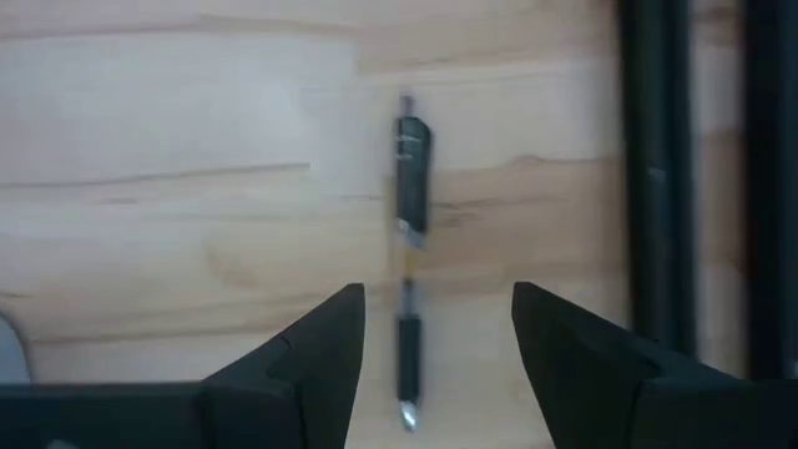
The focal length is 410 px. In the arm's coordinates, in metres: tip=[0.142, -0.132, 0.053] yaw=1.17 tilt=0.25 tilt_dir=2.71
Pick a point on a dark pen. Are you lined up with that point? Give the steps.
Dark pen: pixel (409, 188)
Going straight down, the gripper lands at: (422, 251)
Error right in the picture ≈ -0.005 m
Error up in the picture ≈ 0.028 m
Picture right, in the arm's axes = (cos(yaw), sin(yaw)) = (cos(1.17), sin(1.17)) = (0.390, 0.921)
Picture up, in the arm's axes = (-sin(yaw), cos(yaw)) = (-0.921, 0.390)
Move = error right × picture right + error up × picture up = -0.005 × (0.390, 0.921) + 0.028 × (-0.921, 0.390) = (-0.028, 0.006) m
New position = tip + move = (0.142, -0.132) + (-0.028, 0.006) = (0.114, -0.126) m
Distance to move = √((-0.028)² + 0.006²) = 0.029 m
Lined up (within 0.02 m)? 0.029 ≥ 0.02, so no
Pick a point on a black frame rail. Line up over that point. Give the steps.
Black frame rail: pixel (655, 175)
Going straight down, the gripper lands at: (422, 251)
Error right in the picture ≈ 0.096 m
Error up in the picture ≈ 0.034 m
Picture right, in the arm's axes = (cos(yaw), sin(yaw)) = (cos(1.17), sin(1.17)) = (0.390, 0.921)
Picture up, in the arm's axes = (-sin(yaw), cos(yaw)) = (-0.921, 0.390)
Move = error right × picture right + error up × picture up = 0.096 × (0.390, 0.921) + 0.034 × (-0.921, 0.390) = (0.006, 0.102) m
New position = tip + move = (0.142, -0.132) + (0.006, 0.102) = (0.148, -0.030) m
Distance to move = √(0.006² + 0.102²) = 0.102 m
Already lined up (within 0.02 m)? 0.102 ≥ 0.02, so no
